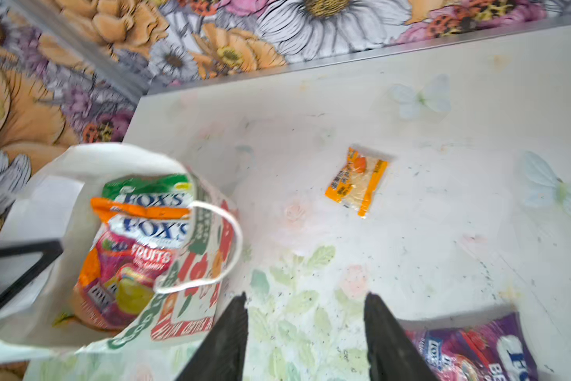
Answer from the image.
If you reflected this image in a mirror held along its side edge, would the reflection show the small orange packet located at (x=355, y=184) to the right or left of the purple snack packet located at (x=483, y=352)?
right
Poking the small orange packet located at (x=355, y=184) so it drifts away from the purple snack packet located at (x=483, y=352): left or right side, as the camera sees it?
right
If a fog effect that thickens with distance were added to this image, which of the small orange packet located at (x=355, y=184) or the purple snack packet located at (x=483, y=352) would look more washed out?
the small orange packet
